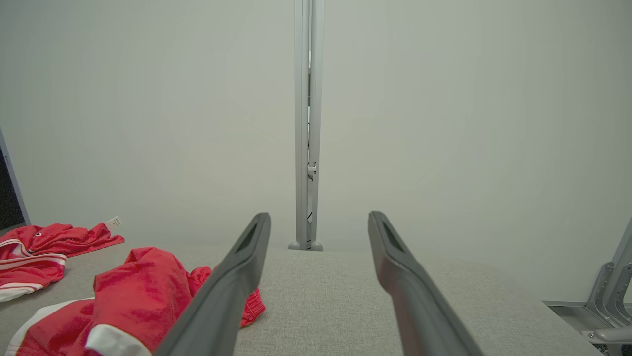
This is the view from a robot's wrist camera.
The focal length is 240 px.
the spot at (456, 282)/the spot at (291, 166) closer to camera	the spot at (456, 282)
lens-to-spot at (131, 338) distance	18 centimeters
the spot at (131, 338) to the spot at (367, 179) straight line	63 centimeters
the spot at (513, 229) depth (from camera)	72 centimeters
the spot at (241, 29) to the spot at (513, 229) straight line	95 centimeters
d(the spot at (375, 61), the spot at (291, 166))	36 centimeters
